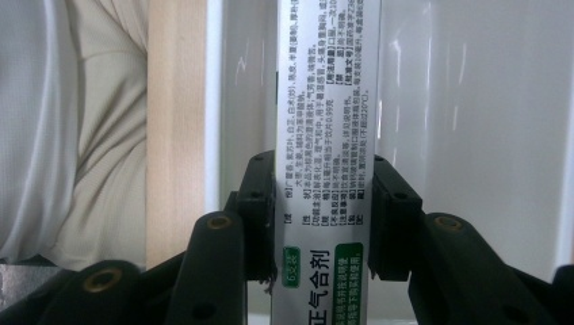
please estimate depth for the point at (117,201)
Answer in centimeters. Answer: Roughly 29.3 cm from the viewpoint.
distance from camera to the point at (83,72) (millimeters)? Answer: Looks like 288 mm.
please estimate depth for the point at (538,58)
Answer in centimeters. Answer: The camera is 25.6 cm from the point at (538,58).
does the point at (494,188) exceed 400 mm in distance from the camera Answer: No.
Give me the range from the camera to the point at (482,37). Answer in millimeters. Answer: Its depth is about 254 mm.
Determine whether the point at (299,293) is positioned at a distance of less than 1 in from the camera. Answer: No.
